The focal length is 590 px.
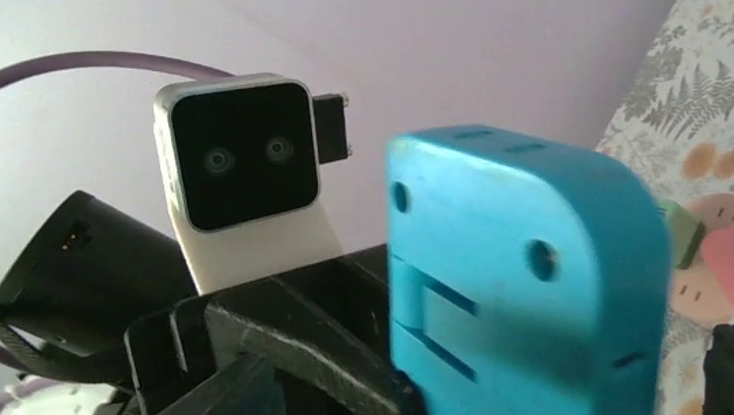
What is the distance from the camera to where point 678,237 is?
40.7cm

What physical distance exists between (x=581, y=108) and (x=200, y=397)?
78.1 centimetres

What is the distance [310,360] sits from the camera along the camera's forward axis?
135mm

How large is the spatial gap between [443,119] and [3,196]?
1.697 ft

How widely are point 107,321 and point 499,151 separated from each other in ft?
0.671

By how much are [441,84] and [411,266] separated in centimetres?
67.0

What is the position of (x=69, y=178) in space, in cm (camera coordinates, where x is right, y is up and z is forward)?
(-33.7, 3.5, 72.6)

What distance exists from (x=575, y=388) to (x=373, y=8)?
0.704m

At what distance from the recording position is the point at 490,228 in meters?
0.084

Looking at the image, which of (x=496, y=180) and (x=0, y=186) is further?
(x=0, y=186)

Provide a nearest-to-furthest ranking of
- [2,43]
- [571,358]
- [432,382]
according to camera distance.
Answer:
[571,358]
[432,382]
[2,43]

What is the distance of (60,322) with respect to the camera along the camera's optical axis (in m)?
0.243

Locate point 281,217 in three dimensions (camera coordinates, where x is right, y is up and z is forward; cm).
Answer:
(-2.7, -0.3, 19.8)

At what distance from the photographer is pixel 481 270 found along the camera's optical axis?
89 mm

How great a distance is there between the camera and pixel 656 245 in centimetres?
7.1

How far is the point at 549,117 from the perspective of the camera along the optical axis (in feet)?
2.533

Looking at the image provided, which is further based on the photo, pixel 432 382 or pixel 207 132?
pixel 207 132

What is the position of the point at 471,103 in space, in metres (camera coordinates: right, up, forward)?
(0.139, 0.137, 0.758)

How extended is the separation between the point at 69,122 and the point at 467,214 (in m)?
0.724

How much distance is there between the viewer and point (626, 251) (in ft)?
0.227

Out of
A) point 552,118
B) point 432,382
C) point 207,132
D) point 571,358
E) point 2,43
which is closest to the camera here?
point 571,358

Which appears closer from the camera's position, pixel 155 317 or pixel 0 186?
pixel 155 317

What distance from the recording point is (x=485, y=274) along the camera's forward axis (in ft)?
0.288
